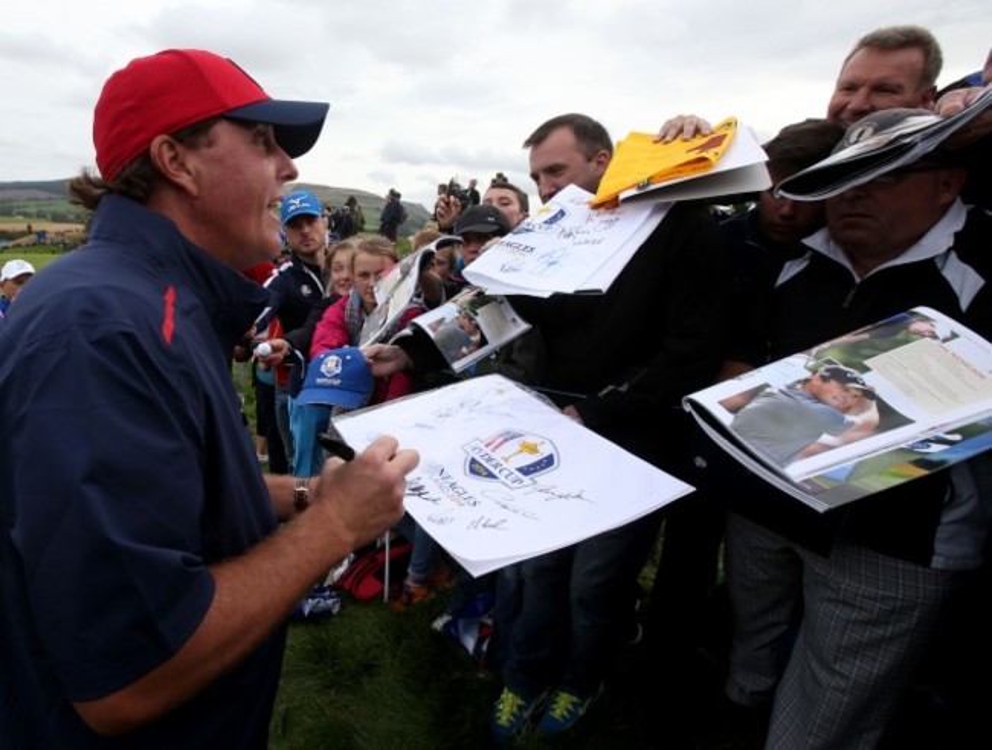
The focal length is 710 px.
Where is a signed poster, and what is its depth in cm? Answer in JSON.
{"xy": [508, 471], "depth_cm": 99.2}
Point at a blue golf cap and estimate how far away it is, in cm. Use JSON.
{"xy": [338, 379], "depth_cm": 166.7}
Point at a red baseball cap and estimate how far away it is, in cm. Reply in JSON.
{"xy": [188, 104], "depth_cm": 93.6}
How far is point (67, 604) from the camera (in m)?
0.678
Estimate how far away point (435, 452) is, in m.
1.041
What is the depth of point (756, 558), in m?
1.285
